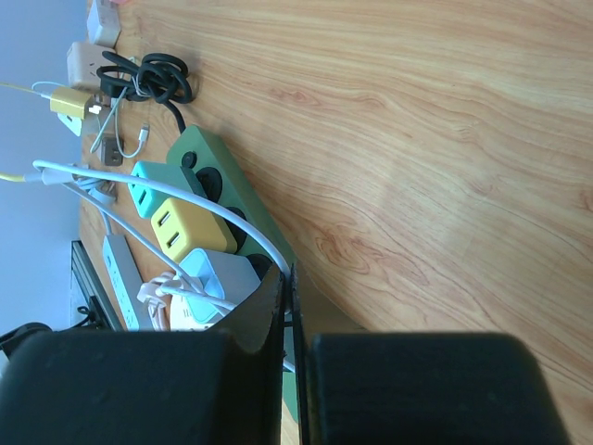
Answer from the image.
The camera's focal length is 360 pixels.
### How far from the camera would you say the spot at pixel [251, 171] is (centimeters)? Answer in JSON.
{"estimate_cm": 29.4}

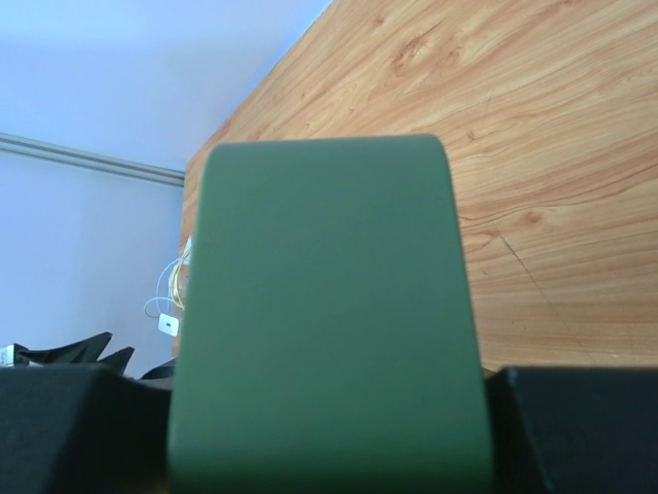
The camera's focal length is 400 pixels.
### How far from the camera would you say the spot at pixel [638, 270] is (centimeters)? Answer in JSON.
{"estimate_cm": 20.3}

